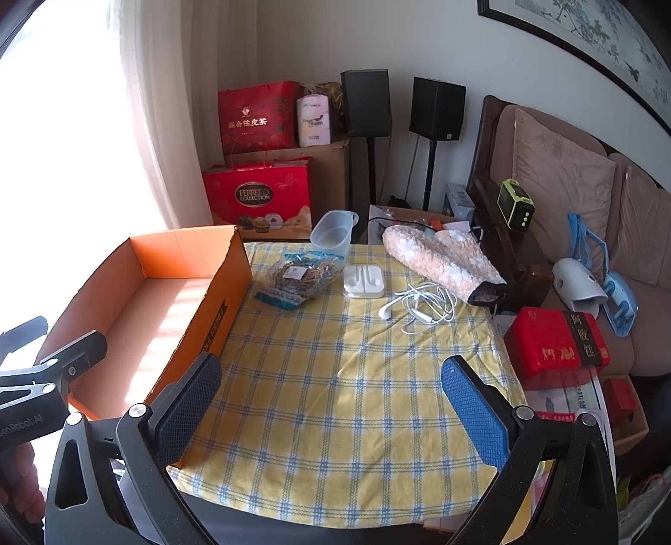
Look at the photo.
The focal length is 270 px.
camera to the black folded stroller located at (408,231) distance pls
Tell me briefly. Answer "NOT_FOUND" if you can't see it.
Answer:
NOT_FOUND
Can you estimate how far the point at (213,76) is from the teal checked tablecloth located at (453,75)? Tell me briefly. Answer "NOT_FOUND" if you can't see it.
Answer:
NOT_FOUND
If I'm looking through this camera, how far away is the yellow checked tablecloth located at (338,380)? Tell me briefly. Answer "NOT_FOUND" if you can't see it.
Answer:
The depth is 26.7 centimeters.
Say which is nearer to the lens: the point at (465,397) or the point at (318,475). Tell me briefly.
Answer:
That would be the point at (465,397).
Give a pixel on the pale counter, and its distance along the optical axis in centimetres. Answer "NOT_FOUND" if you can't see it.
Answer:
NOT_FOUND
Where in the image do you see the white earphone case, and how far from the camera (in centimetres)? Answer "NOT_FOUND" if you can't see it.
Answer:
(363,282), 37.2 centimeters
